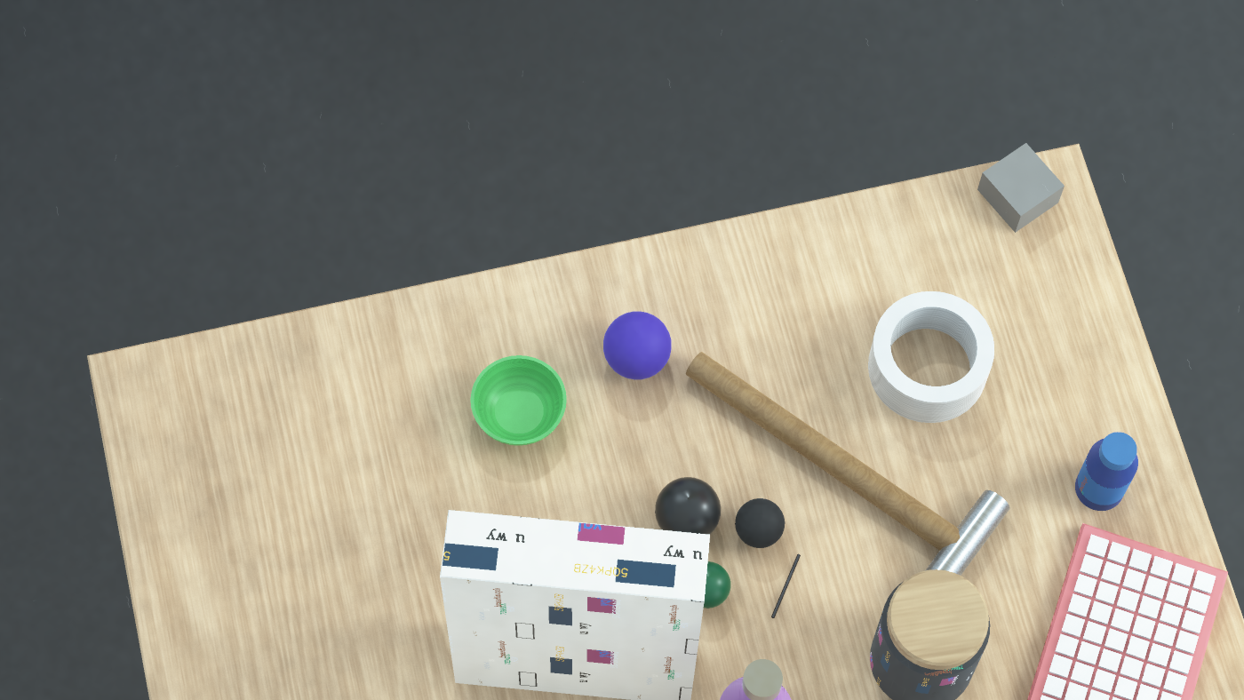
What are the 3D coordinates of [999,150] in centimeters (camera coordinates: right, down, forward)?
(48.3, -25.5, 351.3)

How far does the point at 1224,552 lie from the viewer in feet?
10.837

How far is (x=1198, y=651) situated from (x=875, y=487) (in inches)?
12.03

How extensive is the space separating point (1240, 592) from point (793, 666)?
1.123 metres

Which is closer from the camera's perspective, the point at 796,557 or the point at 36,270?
the point at 796,557

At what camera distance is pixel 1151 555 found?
2.357m

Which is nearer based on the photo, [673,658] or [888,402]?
[673,658]

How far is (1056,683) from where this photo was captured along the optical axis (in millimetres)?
2311

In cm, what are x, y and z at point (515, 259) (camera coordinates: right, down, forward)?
(-13.3, -11.3, 344.2)

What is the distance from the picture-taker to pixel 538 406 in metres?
2.417

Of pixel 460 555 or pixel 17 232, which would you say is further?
pixel 17 232

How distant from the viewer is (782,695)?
2150 mm

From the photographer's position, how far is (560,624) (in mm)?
2142

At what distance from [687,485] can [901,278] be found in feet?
0.985

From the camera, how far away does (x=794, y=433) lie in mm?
2388

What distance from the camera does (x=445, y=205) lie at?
347.1cm

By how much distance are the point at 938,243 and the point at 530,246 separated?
1042mm

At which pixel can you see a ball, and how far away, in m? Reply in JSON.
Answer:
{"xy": [760, 523], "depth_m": 2.337}
